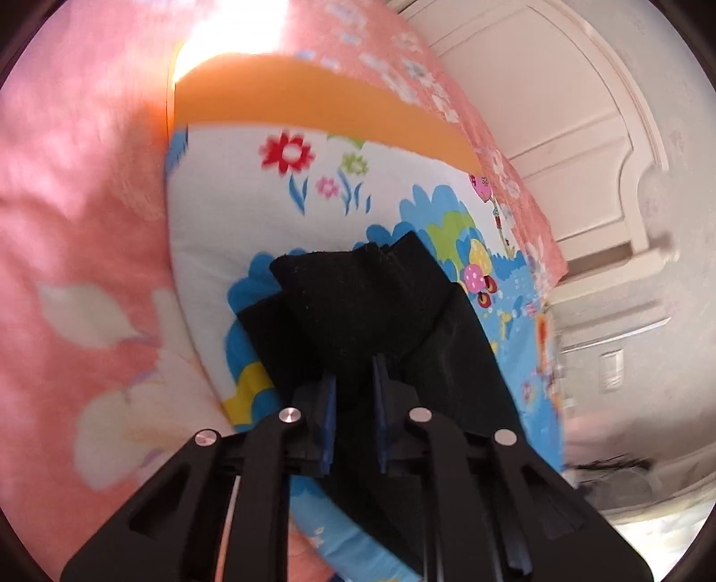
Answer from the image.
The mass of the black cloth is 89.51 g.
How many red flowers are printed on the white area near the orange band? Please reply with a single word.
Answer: One
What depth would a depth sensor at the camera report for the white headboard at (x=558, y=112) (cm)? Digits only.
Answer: 58.7
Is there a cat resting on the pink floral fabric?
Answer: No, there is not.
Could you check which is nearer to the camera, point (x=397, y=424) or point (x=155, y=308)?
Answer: point (x=397, y=424)
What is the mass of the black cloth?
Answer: 89.51 g
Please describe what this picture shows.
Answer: A dark gripper is positioned over a folded black cloth lying on a colourful patterned item with an orange band, which rests on pink floral bedding beside white panelled furniture and a pale wall.
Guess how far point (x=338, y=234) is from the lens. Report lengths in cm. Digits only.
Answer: 19.2
